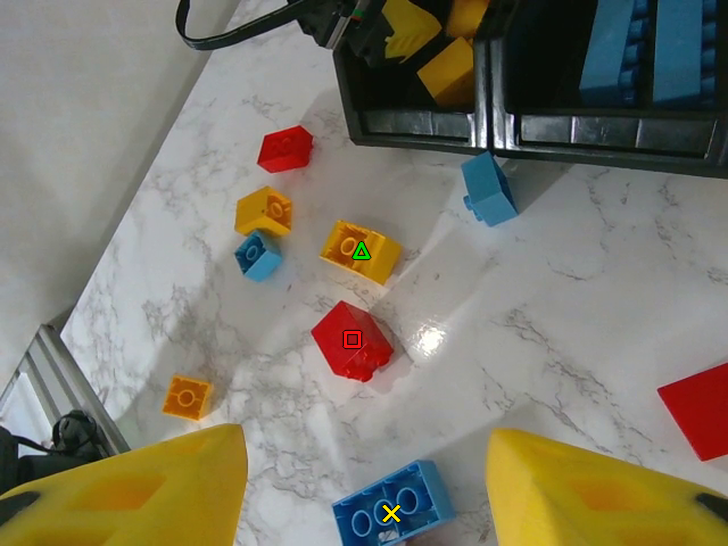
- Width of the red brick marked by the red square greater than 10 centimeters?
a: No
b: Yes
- a
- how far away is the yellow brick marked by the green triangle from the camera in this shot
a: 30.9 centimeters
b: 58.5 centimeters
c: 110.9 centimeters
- a
